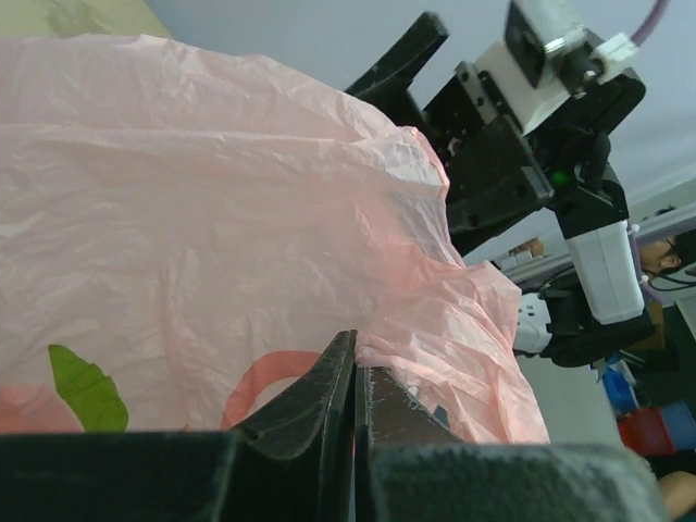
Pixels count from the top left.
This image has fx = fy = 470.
Depth to the spot at pixel (377, 418), please. Round it.
0.08 m.

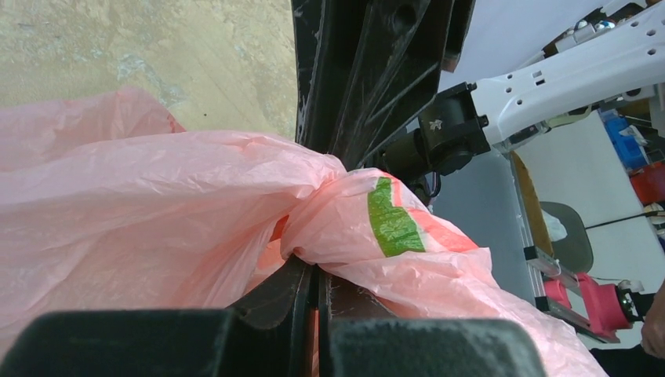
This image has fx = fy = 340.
Depth to the spot at pixel (139, 56), please. Round it.
0.29 m.

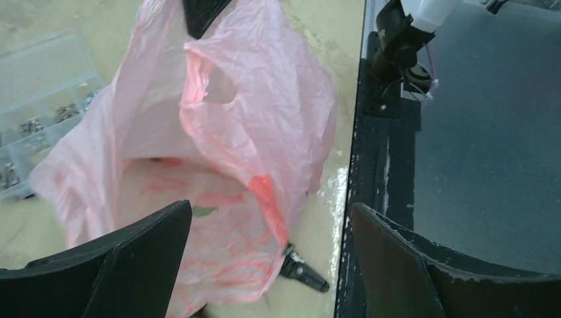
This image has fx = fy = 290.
Depth to the spot at pixel (100, 218), please. Round it.
0.17 m.

